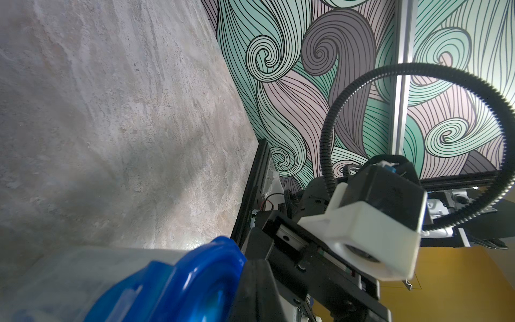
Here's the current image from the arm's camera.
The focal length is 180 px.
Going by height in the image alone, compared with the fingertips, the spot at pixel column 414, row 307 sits lower.
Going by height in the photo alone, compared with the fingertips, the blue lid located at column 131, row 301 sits lower.
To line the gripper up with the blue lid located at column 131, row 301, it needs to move 54 mm left.
